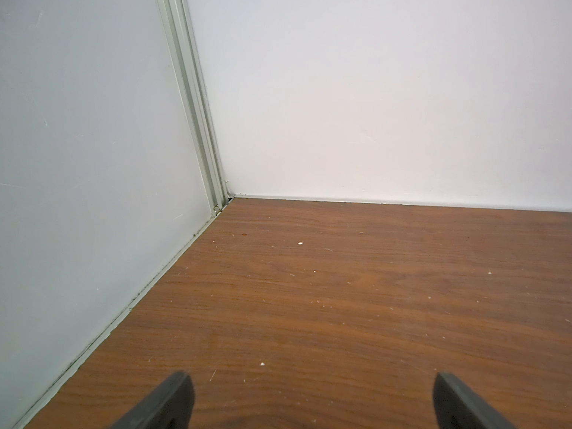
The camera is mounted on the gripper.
Depth reading at the spot at pixel (x=202, y=81)?
1) 0.19 meters
2) 0.45 meters
3) 0.12 meters
4) 0.29 meters
Answer: 2
What depth does the camera see the spot at pixel (x=324, y=241) at?
1) 0.37 meters
2) 1.36 meters
3) 0.71 meters
Answer: 1
What is the depth value of the spot at pixel (x=492, y=193)?
1) 0.76 meters
2) 0.41 meters
3) 1.41 meters
Answer: 2
